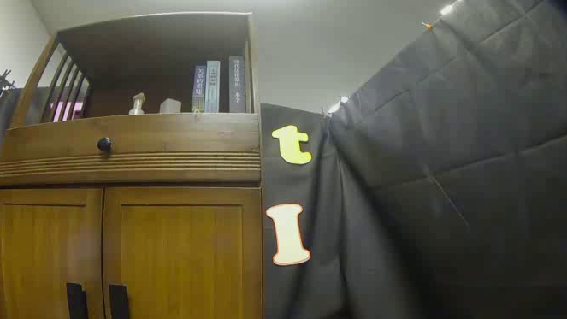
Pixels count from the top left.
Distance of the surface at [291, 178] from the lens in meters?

1.371 m

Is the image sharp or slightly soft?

Slightly soft

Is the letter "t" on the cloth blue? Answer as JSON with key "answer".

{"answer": "no"}

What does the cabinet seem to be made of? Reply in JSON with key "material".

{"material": "wood"}

